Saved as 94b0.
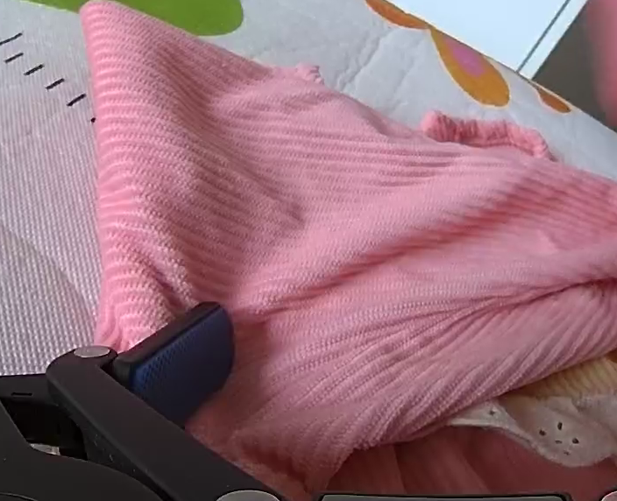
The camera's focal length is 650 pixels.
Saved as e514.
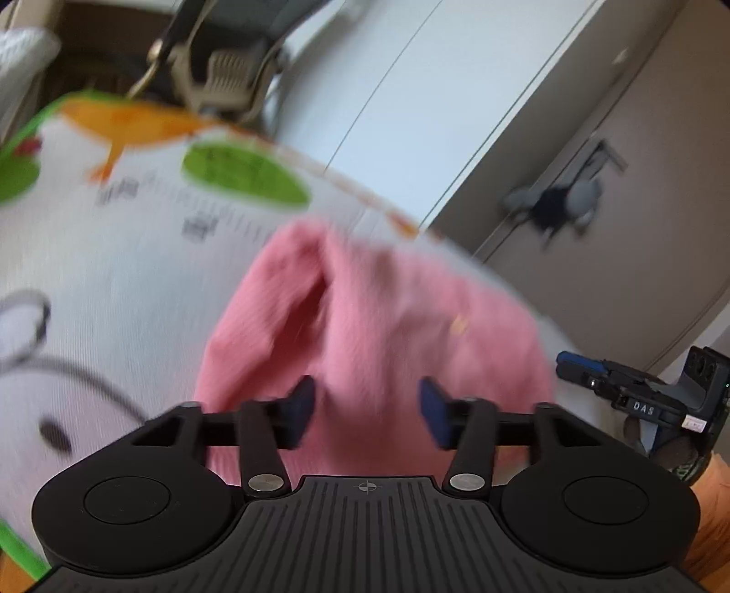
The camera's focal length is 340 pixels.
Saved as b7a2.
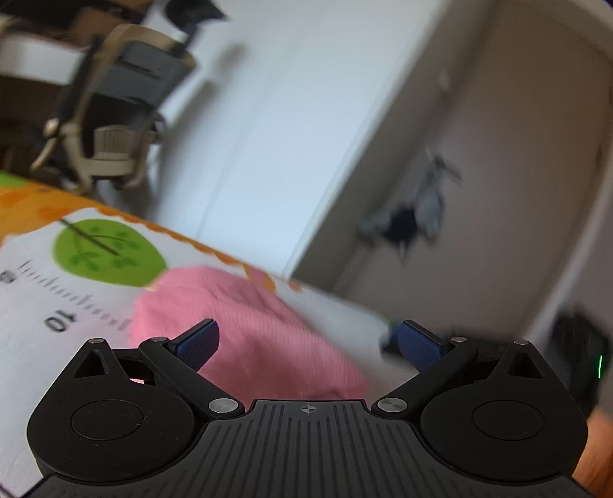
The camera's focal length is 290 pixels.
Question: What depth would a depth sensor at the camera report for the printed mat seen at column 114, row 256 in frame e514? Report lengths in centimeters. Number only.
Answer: 18.5

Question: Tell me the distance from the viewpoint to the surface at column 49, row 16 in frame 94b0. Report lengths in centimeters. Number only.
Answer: 23.3

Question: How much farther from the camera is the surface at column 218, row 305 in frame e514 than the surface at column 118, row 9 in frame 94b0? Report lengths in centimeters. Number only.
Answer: 3.2

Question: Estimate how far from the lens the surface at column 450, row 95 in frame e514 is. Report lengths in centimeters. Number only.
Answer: 73.5

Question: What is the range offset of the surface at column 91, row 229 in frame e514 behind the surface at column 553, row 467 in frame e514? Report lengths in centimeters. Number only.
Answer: 12.9

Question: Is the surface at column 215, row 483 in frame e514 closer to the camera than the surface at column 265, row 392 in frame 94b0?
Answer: Yes.

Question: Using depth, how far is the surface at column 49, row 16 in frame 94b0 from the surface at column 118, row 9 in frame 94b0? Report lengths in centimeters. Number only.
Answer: 7.8

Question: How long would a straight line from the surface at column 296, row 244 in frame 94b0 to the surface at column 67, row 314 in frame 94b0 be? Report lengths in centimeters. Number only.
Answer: 5.9

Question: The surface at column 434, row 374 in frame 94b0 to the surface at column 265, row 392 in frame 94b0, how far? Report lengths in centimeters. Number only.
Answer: 3.8

